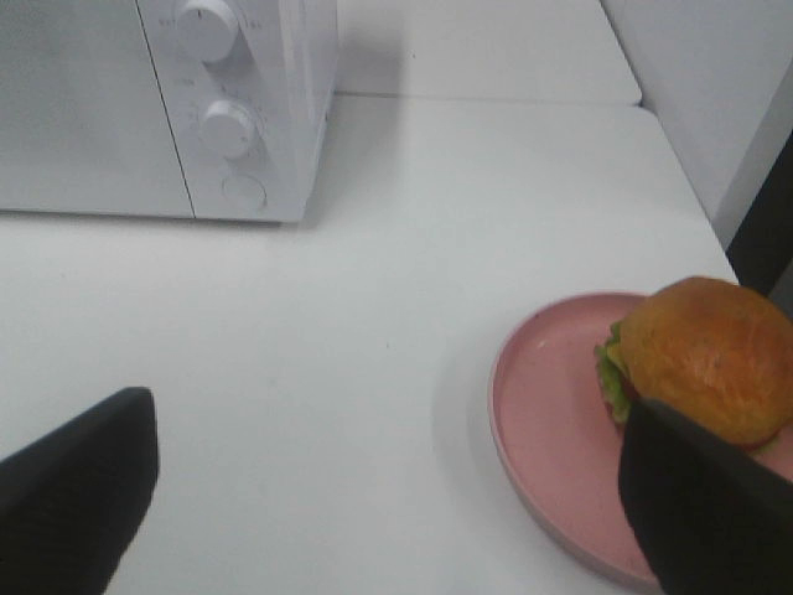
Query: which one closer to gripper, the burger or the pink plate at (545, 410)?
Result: burger
